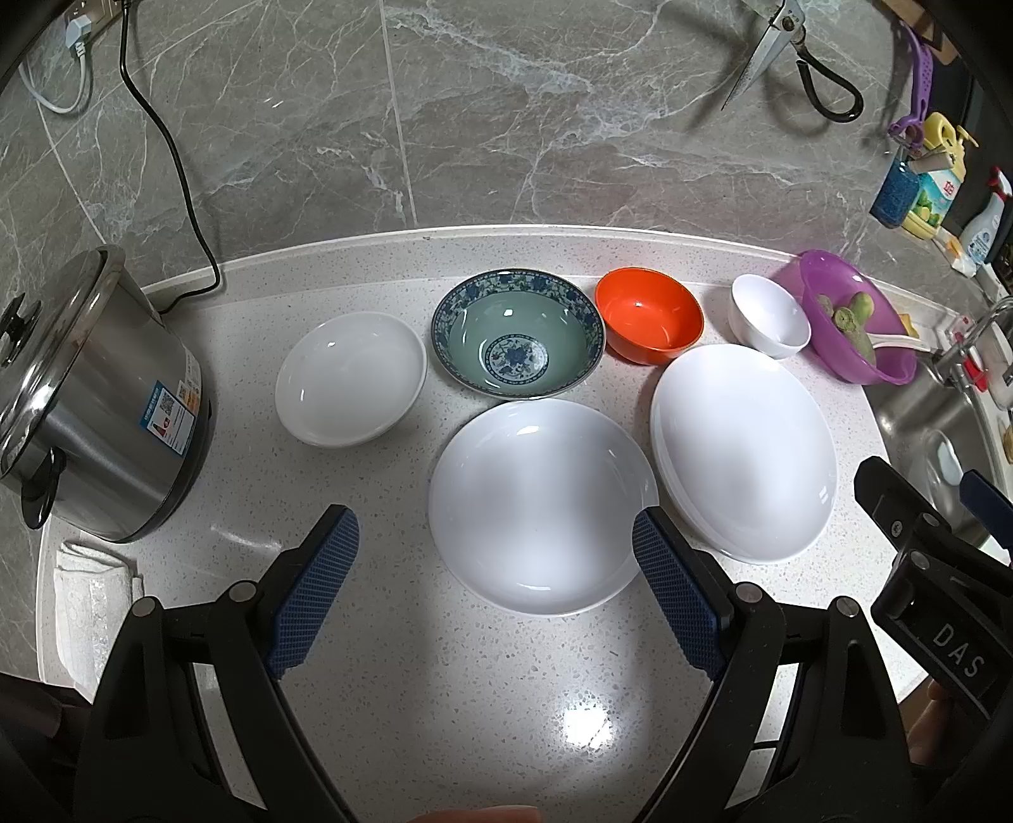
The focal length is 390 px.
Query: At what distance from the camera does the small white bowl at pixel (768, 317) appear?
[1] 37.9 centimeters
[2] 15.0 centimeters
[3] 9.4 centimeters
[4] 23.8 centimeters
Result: 1
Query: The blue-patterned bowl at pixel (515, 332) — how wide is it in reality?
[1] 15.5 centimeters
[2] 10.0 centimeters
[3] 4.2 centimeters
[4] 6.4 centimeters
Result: 1
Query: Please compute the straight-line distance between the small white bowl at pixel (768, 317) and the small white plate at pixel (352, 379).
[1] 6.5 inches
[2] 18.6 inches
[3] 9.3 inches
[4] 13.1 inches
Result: 2
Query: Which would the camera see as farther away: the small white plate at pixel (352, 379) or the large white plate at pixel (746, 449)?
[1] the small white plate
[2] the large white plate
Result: 1
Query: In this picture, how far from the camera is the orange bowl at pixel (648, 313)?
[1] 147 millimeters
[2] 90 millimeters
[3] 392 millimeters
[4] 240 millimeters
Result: 3
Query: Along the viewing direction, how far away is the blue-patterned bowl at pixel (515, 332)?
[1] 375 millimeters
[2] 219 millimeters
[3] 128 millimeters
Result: 1
